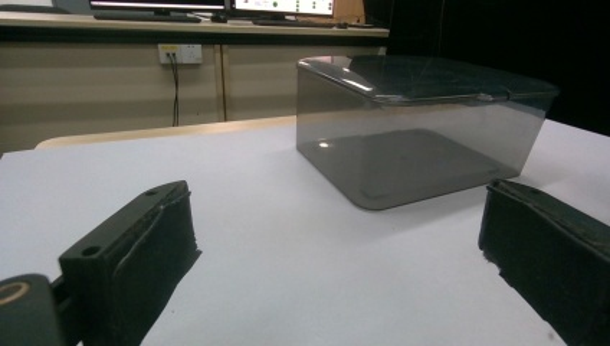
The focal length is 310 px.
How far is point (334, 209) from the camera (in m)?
0.27
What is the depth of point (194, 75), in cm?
138.6
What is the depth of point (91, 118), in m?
1.27
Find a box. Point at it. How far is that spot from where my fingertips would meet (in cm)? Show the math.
Where the fingertips would meet: at (332, 194), depth ≈ 11.4 cm
Box: at (423, 136), depth ≈ 25.3 cm
Forward = object depth - fingertip depth = 25.3 - 11.4 = 13.9 cm
Right of the fingertips ≈ 8.6 cm
Down from the fingertips ≈ -3.8 cm
Total distance = √(forward² + right² + down²) = √(13.9² + 8.6² + (-3.8)²) = 16.8 cm
